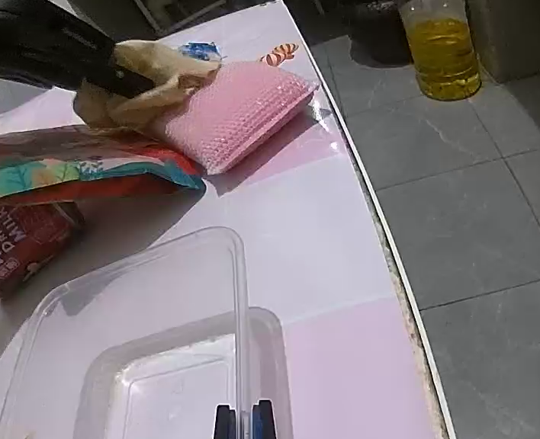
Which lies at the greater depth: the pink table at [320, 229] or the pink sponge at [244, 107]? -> the pink sponge
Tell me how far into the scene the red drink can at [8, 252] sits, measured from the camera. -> around 10.7 inches
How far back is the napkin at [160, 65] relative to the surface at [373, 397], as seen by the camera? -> around 5.9 inches
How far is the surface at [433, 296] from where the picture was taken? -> around 28.2 inches
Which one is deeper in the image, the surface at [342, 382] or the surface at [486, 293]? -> the surface at [486, 293]
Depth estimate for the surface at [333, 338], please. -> around 7.0 inches
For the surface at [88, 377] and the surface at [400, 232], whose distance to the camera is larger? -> the surface at [400, 232]
